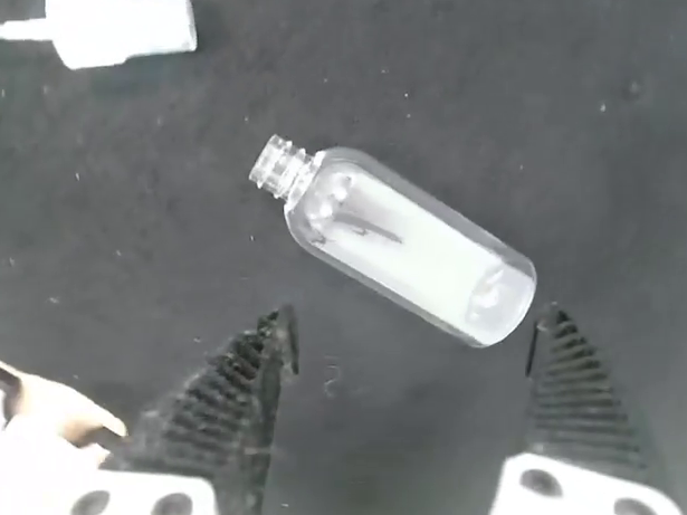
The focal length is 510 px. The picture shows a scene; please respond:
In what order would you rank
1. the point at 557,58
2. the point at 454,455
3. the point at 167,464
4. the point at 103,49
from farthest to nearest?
1. the point at 454,455
2. the point at 557,58
3. the point at 103,49
4. the point at 167,464

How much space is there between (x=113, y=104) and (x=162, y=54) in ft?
0.086

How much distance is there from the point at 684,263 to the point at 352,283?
14.7 centimetres

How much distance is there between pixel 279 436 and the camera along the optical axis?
243 mm

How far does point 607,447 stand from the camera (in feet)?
0.268

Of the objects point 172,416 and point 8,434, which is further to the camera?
point 8,434

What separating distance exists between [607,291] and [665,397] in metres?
0.072

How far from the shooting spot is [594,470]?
78mm

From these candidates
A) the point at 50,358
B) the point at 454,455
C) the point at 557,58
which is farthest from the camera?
the point at 454,455

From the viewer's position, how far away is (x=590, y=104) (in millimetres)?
197

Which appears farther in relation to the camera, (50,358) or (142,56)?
(50,358)

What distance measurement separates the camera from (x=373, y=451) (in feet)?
0.823

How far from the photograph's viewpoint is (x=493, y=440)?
25.4 centimetres

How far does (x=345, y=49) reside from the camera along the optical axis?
7.17 inches

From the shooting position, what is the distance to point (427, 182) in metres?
0.203

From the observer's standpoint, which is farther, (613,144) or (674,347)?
(674,347)

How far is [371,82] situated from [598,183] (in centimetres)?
10.2

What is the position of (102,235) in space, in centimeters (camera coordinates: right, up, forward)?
(-9.5, 0.9, 20.0)

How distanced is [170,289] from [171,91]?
7.9 cm

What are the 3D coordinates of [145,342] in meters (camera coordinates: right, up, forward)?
(-0.085, -0.037, 0.219)

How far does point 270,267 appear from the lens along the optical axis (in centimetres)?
21.1

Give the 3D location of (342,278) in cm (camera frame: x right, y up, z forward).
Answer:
(0.0, -0.9, 21.5)

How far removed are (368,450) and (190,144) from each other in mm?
165
